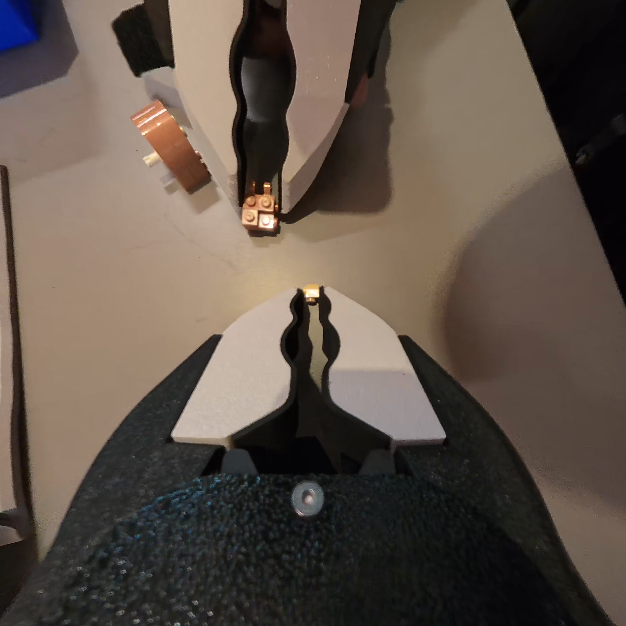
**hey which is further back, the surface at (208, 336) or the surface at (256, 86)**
the surface at (256, 86)

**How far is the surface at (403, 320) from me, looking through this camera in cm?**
about 14.5 cm

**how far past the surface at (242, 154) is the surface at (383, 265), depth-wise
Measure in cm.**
about 2.3 cm

